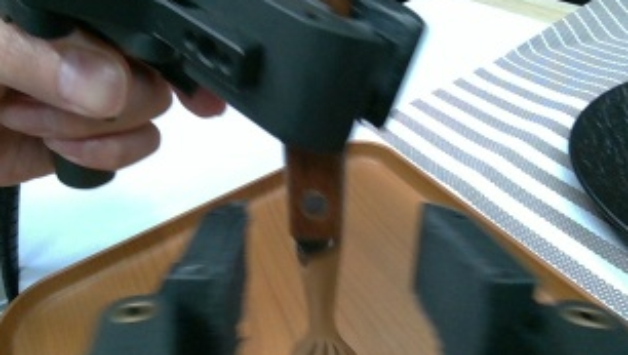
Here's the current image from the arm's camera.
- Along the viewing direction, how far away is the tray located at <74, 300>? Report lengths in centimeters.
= 25.5
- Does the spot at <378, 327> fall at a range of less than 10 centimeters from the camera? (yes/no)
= no
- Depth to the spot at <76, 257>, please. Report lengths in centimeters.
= 28.9
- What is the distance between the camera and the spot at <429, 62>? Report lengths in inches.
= 16.5
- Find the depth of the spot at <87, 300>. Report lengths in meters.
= 0.254
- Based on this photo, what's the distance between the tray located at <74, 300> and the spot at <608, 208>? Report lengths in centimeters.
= 29.7
